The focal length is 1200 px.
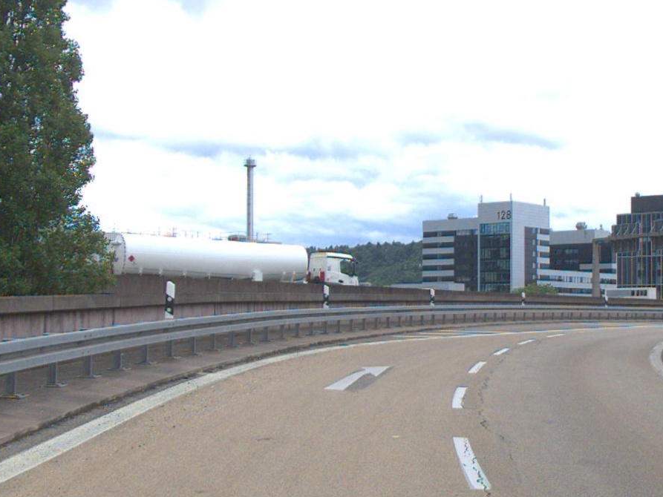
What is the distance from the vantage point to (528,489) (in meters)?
9.04

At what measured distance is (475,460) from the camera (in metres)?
10.5

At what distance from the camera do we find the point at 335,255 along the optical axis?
69810 mm

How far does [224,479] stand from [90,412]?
413 cm

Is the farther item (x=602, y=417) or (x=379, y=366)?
(x=379, y=366)

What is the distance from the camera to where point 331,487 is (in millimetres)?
8907

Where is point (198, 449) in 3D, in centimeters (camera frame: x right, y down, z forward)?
(-115, 168, 1066)

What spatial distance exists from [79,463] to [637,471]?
183 inches

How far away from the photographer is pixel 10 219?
100 ft

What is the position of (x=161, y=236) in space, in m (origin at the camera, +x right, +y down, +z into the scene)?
(-9.08, -0.61, 65.75)

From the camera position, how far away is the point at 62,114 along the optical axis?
105ft

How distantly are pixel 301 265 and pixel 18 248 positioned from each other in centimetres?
3804

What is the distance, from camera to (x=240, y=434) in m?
11.8

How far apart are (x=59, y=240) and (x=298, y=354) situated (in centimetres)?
1026

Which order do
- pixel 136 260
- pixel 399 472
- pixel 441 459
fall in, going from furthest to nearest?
pixel 136 260, pixel 441 459, pixel 399 472

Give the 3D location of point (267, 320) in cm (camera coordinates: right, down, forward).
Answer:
(-132, 144, 2522)

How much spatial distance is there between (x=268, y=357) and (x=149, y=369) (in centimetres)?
461

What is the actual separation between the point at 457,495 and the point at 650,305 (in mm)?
64950

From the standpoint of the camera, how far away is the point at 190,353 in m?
21.7

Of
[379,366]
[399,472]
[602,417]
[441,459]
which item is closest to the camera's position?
[399,472]

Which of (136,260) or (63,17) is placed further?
(136,260)

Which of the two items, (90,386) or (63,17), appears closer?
(90,386)

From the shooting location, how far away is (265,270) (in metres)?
67.7
